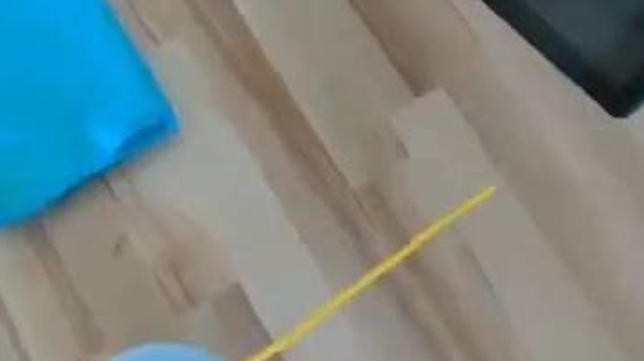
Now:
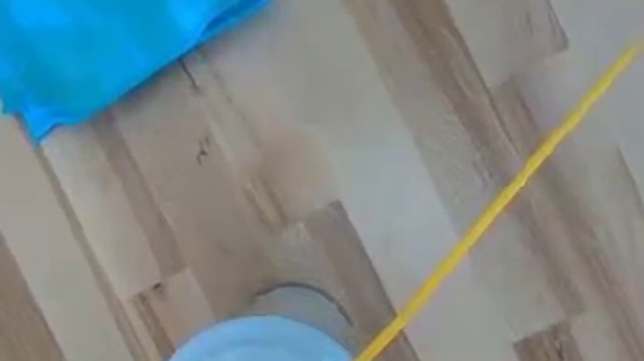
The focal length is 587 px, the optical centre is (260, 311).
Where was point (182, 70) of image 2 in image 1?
[103, 184]
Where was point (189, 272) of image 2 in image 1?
[107, 350]
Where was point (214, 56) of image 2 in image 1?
[131, 173]
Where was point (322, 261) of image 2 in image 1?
[226, 335]
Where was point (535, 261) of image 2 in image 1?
[407, 326]
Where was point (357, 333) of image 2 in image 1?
out of view
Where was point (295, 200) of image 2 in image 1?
[201, 284]
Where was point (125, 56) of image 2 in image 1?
[53, 170]
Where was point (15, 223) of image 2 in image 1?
out of view
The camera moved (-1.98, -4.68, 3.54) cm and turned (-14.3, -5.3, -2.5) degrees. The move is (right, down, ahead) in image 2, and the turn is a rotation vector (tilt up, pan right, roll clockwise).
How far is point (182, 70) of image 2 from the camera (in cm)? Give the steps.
In image 1: (103, 184)
Lens distortion: small
Without the rotation = (103, 184) rotated by (14.3, 5.3, 2.5) degrees = (158, 16)
Shift in y = 16 − 70 = -54 px
Pixels from centre = 16 − 311 = -295 px
Depth = (focal length × move down − pixels from centre × move ahead) / shift = (587 × (-4.68) − (-295) × 3.54) / (-54) = (-2747.16 − (-1044.3)) / (-54) = -1702.86 / (-54) = 31.5 cm
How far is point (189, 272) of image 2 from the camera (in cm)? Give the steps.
In image 1: (107, 350)
Lens distortion: small
Without the rotation = (107, 350) rotated by (14.3, 5.3, 2.5) degrees = (164, 197)
Shift in y = 197 − 272 = -75 px
Pixels from centre = 197 − 311 = -114 px
Depth = (focal length × move down − pixels from centre × move ahead) / shift = (587 × (-4.68) − (-114) × 3.54) / (-75) = (-2747.16 − (-403.56)) / (-75) = -2343.6 / (-75) = 31.2 cm
